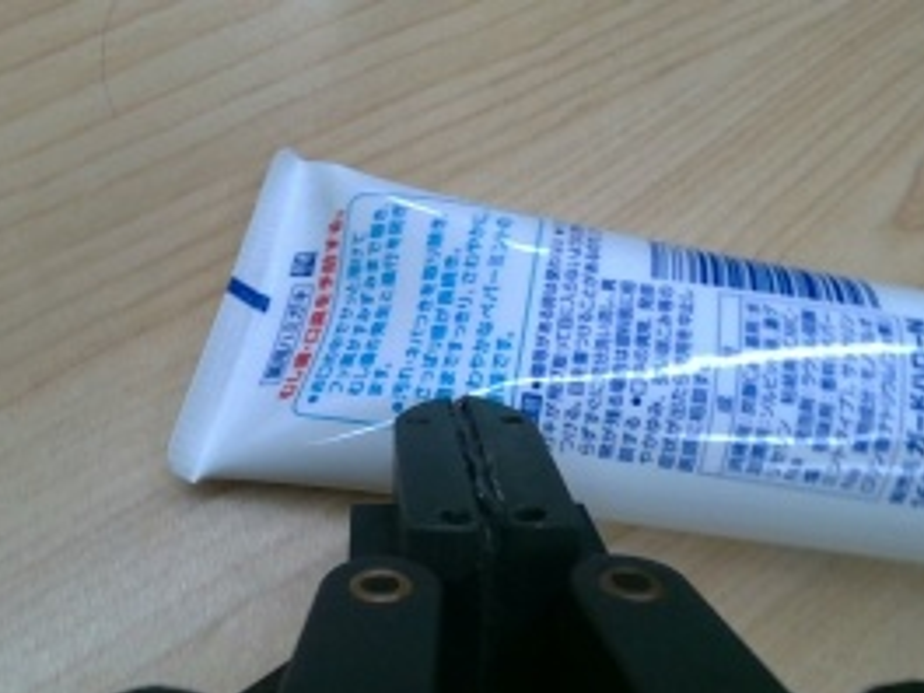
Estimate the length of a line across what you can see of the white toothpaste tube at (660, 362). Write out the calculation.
Physical span ≈ 4.5 cm
Edges: (643, 521), (674, 247)
Span in pixels = √((674 - 643)² + (521 - 247)²) = 276 px
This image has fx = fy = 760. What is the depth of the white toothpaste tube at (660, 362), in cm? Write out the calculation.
Distance = focal length × physical span / span in pixels = 760 × 4.5 / 276 = 12.4 cm
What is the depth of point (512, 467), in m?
0.085
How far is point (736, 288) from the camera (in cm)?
12.0
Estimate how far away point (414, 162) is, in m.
0.148
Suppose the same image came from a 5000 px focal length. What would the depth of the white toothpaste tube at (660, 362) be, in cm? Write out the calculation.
Distance = focal length × physical span / span in pixels = 5000 × 4.5 / 276 = 81.5 cm
